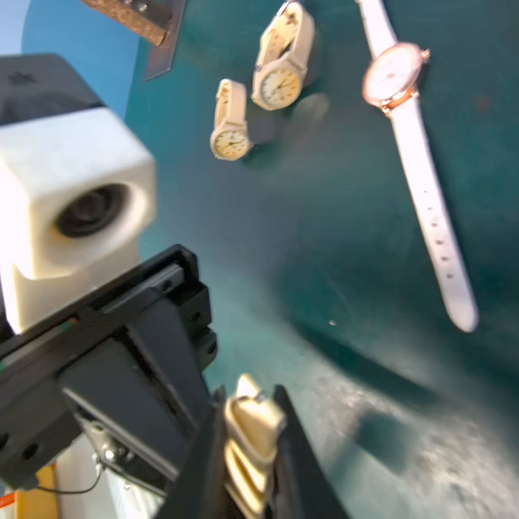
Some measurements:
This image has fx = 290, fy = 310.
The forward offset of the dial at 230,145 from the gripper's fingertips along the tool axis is 19 cm.
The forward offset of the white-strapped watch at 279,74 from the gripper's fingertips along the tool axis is 17 cm.
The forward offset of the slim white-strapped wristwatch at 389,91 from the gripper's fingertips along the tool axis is 11 cm.
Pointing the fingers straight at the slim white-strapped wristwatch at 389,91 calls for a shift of 7 cm right and 9 cm up.
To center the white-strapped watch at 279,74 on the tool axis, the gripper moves 2 cm right and 10 cm up.
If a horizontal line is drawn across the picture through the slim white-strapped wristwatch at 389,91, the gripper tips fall below it.
